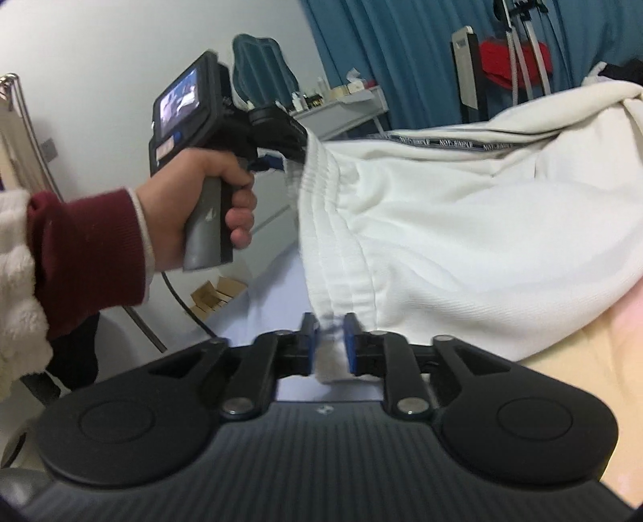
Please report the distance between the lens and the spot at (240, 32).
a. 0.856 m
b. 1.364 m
b. 1.364 m

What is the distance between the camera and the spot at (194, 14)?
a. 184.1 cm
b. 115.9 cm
b. 115.9 cm

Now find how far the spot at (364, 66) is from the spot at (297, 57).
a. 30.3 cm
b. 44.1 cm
b. 44.1 cm

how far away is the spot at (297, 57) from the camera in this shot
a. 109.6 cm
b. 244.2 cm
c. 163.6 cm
c. 163.6 cm

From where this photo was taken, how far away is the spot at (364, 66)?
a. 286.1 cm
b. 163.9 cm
b. 163.9 cm

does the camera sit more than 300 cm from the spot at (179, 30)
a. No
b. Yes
a. No

